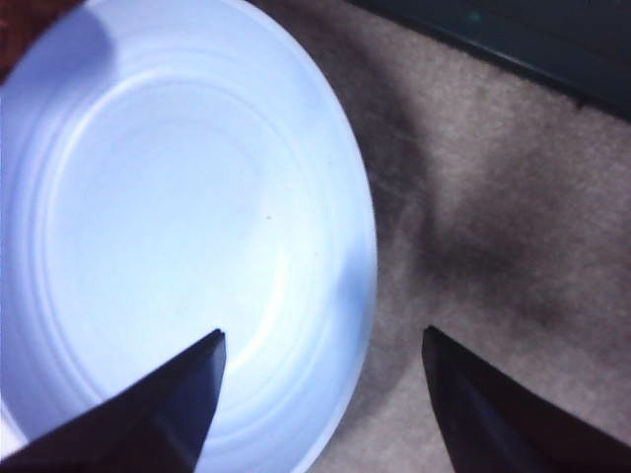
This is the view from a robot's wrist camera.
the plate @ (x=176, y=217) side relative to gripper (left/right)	left
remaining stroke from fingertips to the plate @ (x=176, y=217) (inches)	2.8
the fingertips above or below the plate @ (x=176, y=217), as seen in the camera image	below
